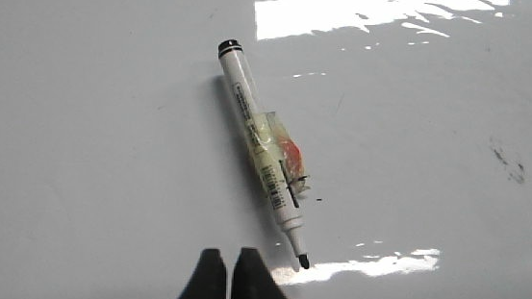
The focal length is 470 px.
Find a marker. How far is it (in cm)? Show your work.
Position in the image: (277, 158)
Opposite edges: (230, 40), (302, 225)
Span in the image = √((302 − 230)² + (225 − 40)²) = 199 px
True span ≈ 11.5 cm
Distance = focal length × true span ÷ span in the image = 470 × 11.5 ÷ 199 = 27.2 cm
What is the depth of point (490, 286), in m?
0.264
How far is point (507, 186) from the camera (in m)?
0.278
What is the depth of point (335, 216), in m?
0.274
